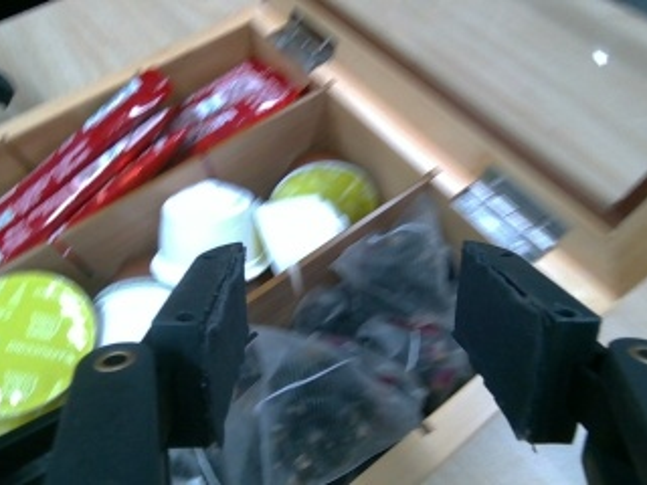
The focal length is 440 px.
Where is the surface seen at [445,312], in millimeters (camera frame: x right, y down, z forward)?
(46, 26, 166)

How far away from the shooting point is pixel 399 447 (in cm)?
13.0

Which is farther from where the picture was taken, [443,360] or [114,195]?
[114,195]

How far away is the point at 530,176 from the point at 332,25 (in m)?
0.120

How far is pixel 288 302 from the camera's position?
17.2 centimetres

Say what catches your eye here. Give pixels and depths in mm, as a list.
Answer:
- red sachets [89,150]: 204 mm
- tea bags [348,334]: 170 mm
- capsules [9,340]: 155 mm

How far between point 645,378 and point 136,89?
222mm

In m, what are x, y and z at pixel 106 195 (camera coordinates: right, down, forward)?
(-0.095, -0.021, 0.190)

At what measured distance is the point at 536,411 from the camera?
0.240 feet

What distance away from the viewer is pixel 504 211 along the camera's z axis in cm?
17.0

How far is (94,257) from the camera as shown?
0.189 metres

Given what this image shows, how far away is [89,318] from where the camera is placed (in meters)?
0.166

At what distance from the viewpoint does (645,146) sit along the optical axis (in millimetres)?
277

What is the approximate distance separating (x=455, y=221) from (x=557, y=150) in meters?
0.147

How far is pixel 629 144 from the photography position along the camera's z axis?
279 millimetres

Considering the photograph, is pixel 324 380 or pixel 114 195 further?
pixel 114 195

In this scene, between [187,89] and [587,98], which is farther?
[587,98]

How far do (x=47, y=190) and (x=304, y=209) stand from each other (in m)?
0.122
